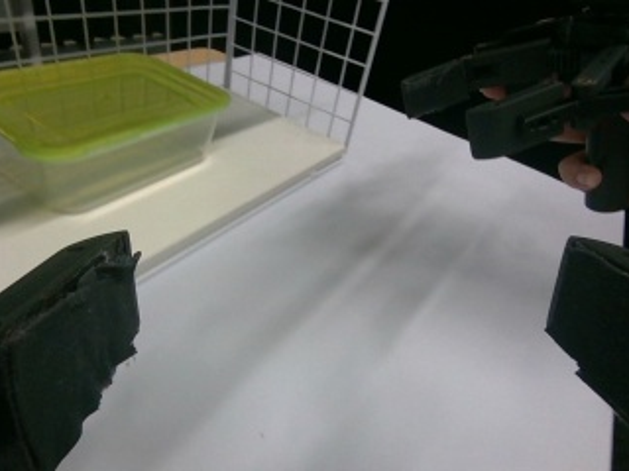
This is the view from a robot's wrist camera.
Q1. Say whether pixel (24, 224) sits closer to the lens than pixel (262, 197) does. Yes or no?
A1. Yes

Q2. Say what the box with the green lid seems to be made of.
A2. It seems to be made of plastic.

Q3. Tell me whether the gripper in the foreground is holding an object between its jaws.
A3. No, there is nothing between the gripper's jaws.

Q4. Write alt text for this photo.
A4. A wrist-camera view of a white table with a green-lidded clear container near a wire grid, and a dark gripper held by a hand at the upper right.

